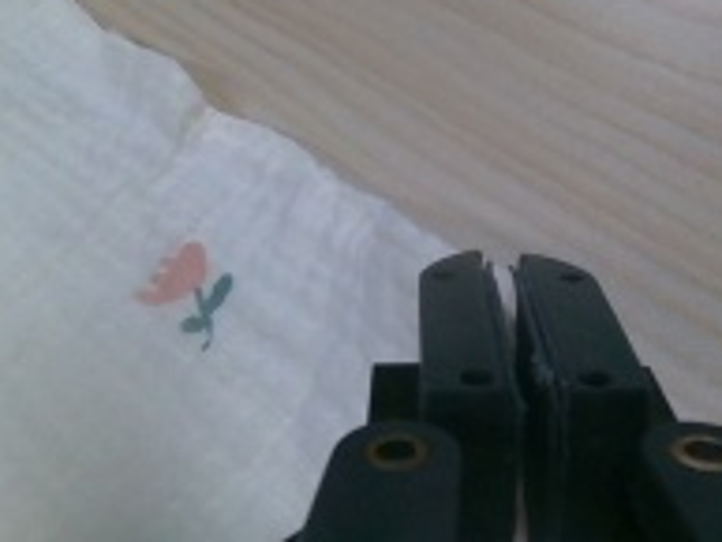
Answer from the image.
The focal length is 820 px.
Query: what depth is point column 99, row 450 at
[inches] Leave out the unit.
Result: 6.3
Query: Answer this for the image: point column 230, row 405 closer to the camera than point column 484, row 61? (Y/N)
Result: Y
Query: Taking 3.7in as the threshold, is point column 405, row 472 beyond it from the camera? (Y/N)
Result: N
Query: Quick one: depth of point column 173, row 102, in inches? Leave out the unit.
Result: 8.3
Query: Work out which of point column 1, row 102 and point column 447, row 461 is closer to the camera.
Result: point column 447, row 461
